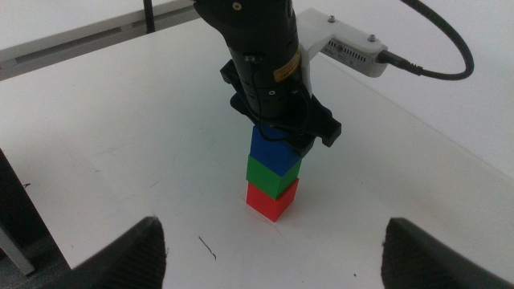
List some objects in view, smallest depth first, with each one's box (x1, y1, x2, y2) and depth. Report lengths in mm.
1. green cube: [247, 156, 302, 200]; 452 mm
2. red cube: [247, 178, 299, 222]; 483 mm

